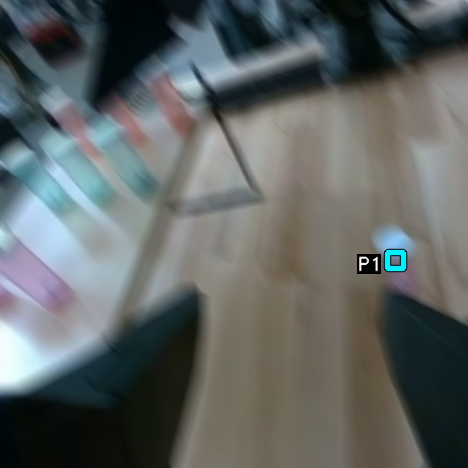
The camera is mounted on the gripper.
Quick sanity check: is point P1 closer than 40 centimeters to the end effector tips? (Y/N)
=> Y.
